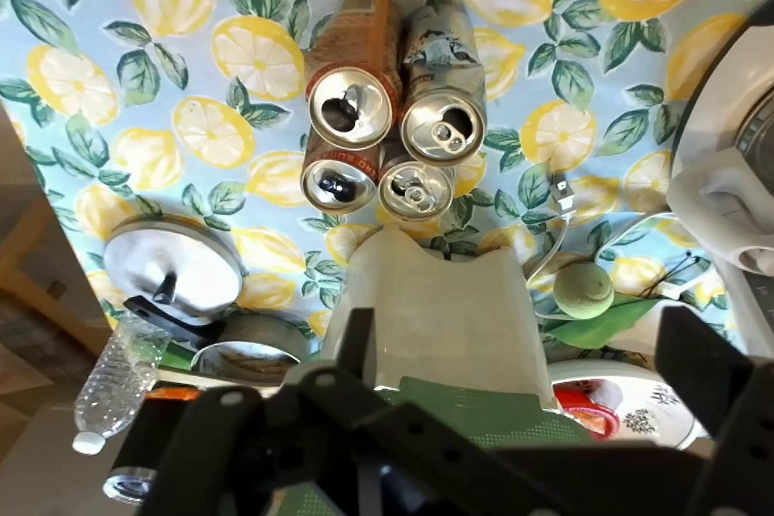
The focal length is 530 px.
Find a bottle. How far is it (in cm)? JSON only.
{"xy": [122, 375], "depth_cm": 64.1}
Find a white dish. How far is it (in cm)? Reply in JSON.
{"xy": [629, 389], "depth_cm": 76.1}
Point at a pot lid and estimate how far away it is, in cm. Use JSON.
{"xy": [170, 262], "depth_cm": 61.8}
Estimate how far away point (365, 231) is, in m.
0.596
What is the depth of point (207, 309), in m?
0.684
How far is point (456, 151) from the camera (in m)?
0.341
